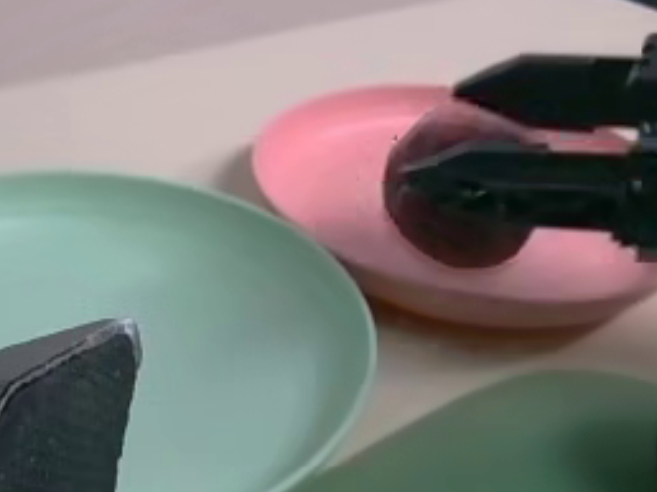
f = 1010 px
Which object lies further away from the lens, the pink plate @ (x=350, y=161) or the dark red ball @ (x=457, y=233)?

Comparing the pink plate @ (x=350, y=161) with the dark red ball @ (x=457, y=233), the object at greater depth is the pink plate.

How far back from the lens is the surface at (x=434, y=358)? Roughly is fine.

Relative to the camera, the surface at (x=434, y=358) sits at a depth of 35 cm.

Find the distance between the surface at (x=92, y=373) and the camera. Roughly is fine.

From where the picture was taken, the surface at (x=92, y=373) is about 9 cm away.

